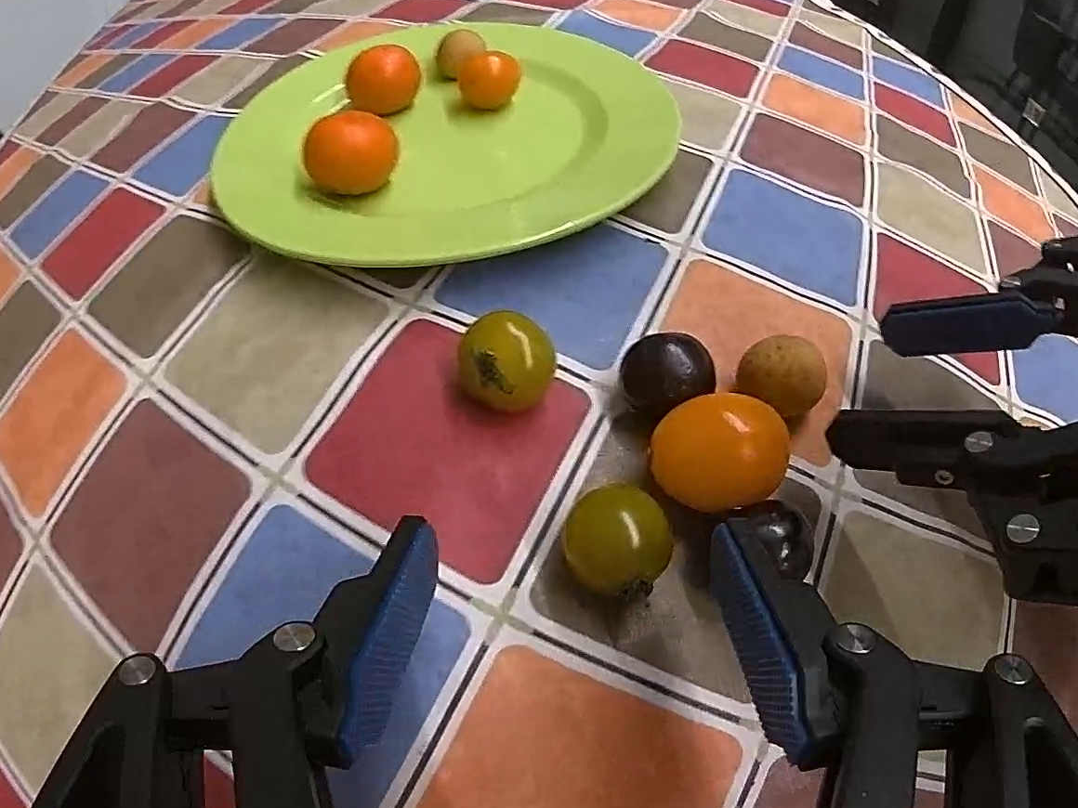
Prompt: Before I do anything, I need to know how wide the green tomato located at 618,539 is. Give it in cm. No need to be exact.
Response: Looks like 3 cm.

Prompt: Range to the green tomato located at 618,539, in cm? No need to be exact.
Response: Estimated at 13 cm.

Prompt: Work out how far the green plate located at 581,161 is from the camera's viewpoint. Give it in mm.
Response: About 237 mm.

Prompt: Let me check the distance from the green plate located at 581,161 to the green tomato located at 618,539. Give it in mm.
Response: About 172 mm, straight-line.

